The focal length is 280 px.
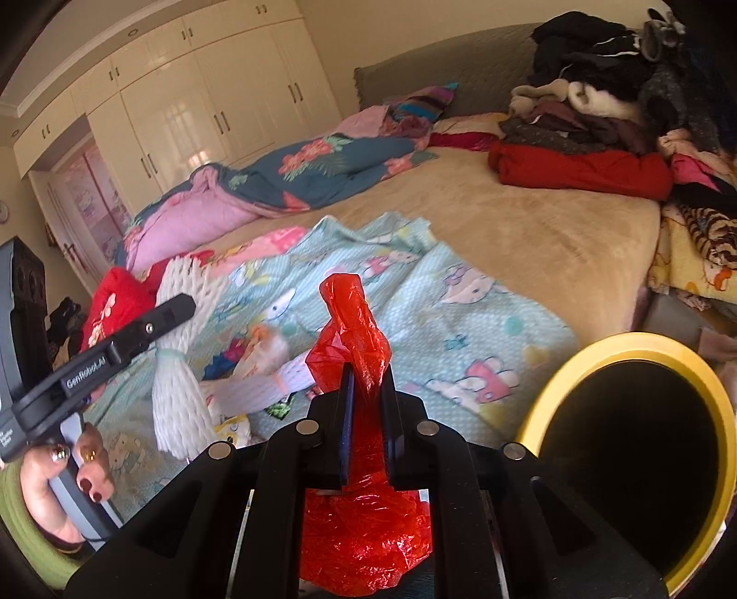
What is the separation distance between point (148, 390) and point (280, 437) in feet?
1.712

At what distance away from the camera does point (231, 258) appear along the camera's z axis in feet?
1.949

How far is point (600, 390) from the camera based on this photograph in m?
0.186

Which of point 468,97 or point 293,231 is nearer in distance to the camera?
point 293,231

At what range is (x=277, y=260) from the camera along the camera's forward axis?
1.739 feet

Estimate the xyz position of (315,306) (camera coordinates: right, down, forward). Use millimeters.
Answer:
(-76, 5, 419)

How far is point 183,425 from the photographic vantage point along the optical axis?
139 millimetres

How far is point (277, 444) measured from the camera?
6.9 centimetres

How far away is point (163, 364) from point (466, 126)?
1399mm

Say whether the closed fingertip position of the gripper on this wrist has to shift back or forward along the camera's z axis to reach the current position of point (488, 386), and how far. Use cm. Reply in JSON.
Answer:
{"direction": "forward", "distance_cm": 11.3}

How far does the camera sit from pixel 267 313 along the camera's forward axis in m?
0.414

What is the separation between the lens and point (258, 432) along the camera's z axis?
0.920 ft

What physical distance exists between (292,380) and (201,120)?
2.814 metres

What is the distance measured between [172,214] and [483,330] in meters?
1.280

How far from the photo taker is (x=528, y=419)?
6.88 inches

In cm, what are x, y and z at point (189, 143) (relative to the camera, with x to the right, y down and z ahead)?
(-165.1, -147.5, 193.8)

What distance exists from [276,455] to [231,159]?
290.2 centimetres

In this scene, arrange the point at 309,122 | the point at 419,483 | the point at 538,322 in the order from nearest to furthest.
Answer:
the point at 419,483 → the point at 538,322 → the point at 309,122

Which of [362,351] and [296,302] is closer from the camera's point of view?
[362,351]

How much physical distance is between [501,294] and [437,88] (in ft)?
4.906

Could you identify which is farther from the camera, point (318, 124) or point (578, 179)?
point (318, 124)

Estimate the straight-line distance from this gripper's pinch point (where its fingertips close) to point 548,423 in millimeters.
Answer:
158

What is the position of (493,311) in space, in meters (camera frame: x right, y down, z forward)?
(0.142, 0.010, 0.295)

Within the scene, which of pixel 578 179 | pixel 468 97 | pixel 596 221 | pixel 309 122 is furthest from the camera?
pixel 309 122

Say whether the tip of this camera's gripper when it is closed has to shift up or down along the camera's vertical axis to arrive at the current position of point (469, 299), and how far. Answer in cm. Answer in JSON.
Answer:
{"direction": "up", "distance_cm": 4.1}

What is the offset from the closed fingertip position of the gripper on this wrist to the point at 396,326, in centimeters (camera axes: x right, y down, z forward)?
(3.6, -0.7, 21.9)

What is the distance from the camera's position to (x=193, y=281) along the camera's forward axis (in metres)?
0.174
